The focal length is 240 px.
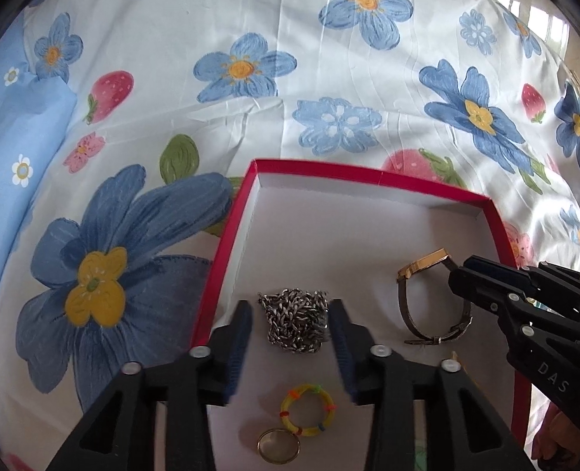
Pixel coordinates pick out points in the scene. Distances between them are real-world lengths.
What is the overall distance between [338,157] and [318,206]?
0.096 meters

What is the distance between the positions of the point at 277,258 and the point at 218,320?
2.17 inches

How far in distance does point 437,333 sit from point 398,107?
0.304m

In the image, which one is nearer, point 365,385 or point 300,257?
point 365,385

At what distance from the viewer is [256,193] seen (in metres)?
0.179

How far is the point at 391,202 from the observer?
0.180 meters

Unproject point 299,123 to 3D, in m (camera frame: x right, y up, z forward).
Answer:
(0.011, 0.130, 0.257)

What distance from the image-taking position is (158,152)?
0.237 meters

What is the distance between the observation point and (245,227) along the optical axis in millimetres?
162

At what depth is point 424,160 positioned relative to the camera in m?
0.232

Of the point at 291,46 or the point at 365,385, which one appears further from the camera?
the point at 291,46

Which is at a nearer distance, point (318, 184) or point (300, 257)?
point (300, 257)

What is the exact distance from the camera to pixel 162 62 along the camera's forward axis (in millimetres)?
256

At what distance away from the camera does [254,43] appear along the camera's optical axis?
0.263 meters

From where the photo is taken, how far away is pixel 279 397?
0.107 metres

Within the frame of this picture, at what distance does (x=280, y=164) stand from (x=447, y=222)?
0.146 metres

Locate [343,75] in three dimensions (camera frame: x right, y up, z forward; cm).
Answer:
(8.0, 24.0, 29.3)

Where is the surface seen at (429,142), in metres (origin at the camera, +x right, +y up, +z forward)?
(0.177, 0.120, 0.250)

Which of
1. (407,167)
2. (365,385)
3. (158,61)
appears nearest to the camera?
(365,385)

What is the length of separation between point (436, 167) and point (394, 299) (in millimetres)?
179

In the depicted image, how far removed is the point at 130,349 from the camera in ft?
0.395

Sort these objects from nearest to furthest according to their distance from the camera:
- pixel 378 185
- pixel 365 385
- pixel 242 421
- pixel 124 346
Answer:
pixel 365 385 < pixel 242 421 < pixel 124 346 < pixel 378 185

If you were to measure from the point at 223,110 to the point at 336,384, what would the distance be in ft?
0.976
